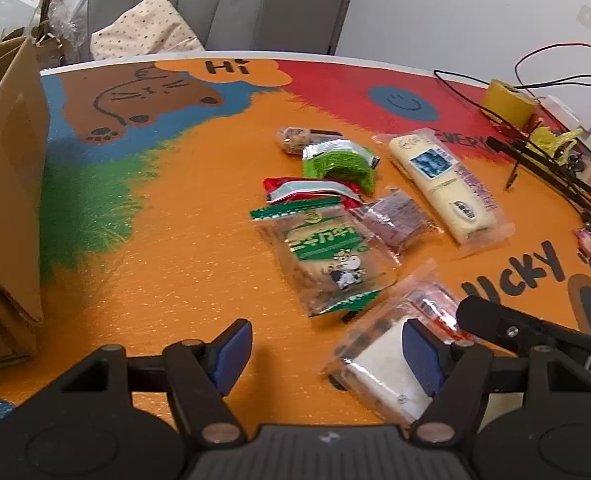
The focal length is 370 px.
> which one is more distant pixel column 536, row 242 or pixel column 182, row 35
Pixel column 182, row 35
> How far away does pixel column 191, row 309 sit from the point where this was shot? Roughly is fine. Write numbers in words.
Nineteen centimetres
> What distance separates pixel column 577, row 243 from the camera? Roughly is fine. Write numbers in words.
Thirty-one centimetres
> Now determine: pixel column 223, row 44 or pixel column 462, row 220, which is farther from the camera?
Pixel column 223, row 44
